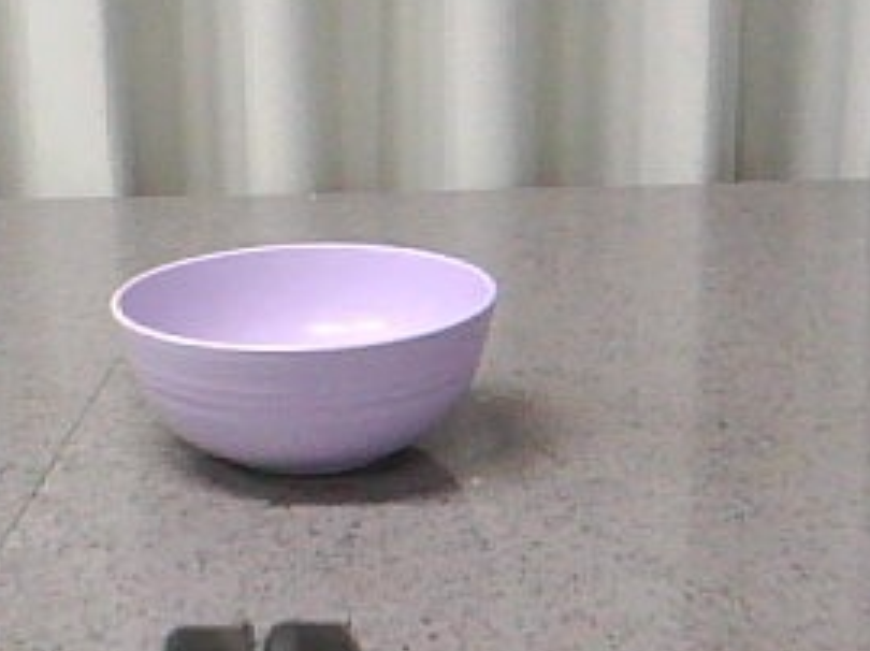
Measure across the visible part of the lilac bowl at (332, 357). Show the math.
Actual size: about 11.4 cm
Edge pixels: (130, 357), (478, 357)
Size in pixels = 478 - 130 = 348 px
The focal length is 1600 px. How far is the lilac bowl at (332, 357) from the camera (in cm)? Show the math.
Distance = focal length * actual size / size in pixels = 1600 * 11.4 / 348 = 52.4 cm
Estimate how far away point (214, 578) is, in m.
0.470
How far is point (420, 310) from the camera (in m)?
0.594
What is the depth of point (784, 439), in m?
0.557
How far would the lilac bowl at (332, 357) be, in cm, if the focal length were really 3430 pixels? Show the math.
Distance = focal length * actual size / size in pixels = 3430 * 11.4 / 348 = 112.4 cm
